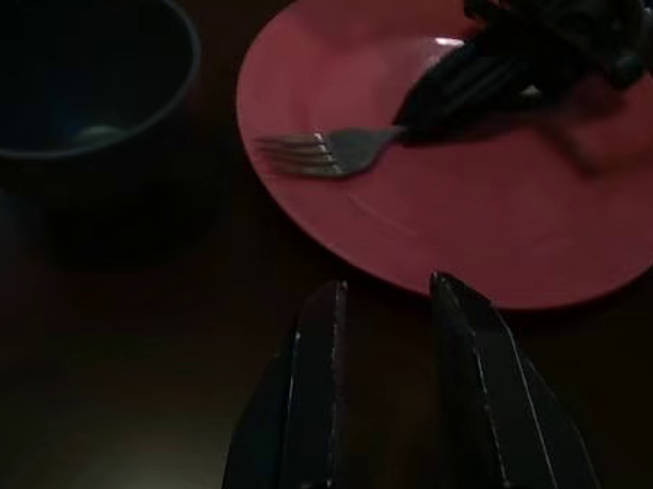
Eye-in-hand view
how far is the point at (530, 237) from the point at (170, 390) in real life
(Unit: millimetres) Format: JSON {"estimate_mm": 156}
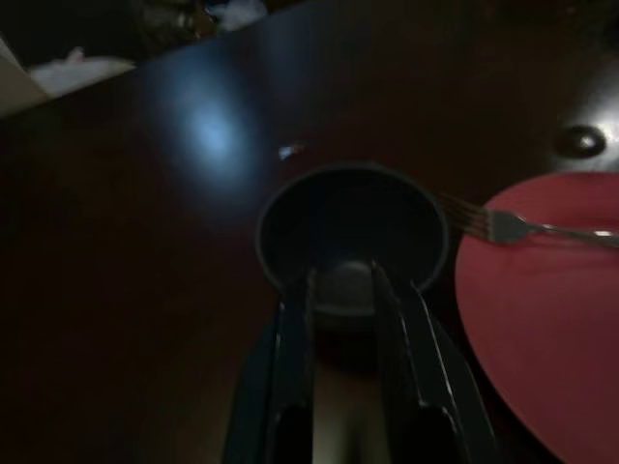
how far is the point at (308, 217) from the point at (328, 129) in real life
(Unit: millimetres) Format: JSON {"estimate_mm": 168}
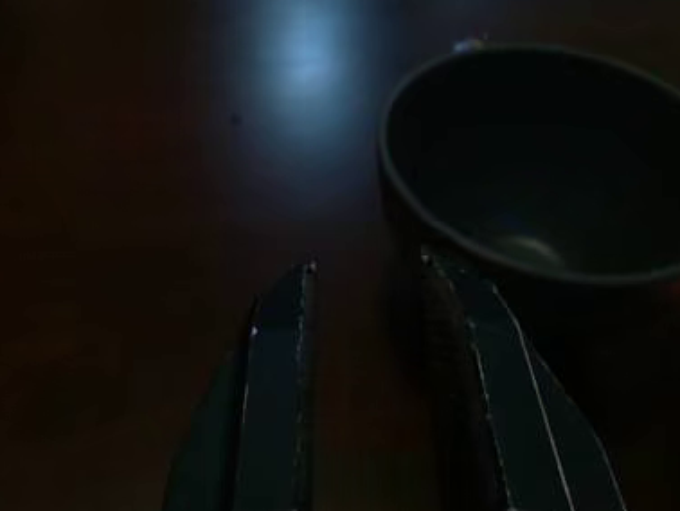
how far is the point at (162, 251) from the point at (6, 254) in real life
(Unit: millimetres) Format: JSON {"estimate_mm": 58}
